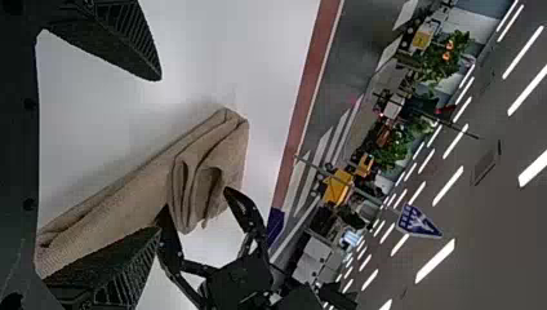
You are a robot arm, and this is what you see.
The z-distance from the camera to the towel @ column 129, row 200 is 28.8 centimetres.
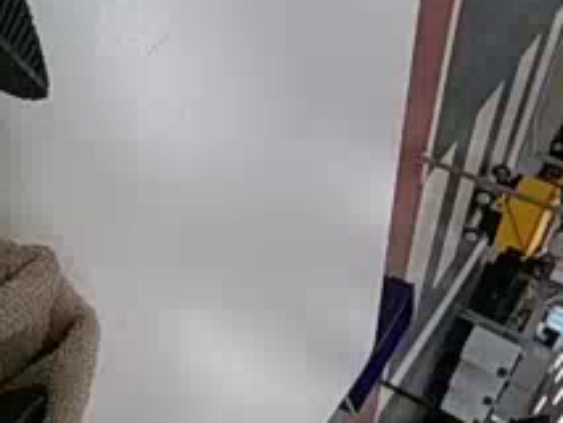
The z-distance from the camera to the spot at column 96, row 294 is 27.3 centimetres.
